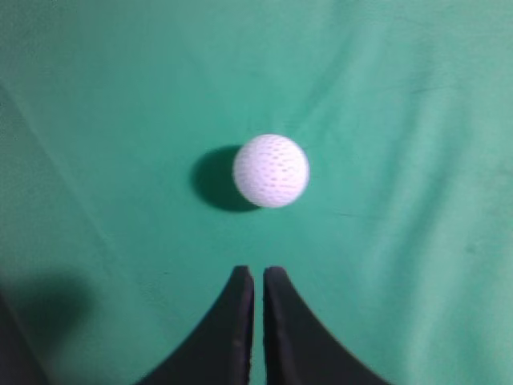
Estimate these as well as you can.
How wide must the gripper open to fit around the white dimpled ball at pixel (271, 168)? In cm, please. I'd say 4.1 cm.
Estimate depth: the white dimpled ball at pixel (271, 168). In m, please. 0.200 m from the camera.
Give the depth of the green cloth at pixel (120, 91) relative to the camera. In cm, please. Roughly 25.8 cm.
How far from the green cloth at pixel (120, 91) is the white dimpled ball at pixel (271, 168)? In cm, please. Somewhere around 12.4 cm.
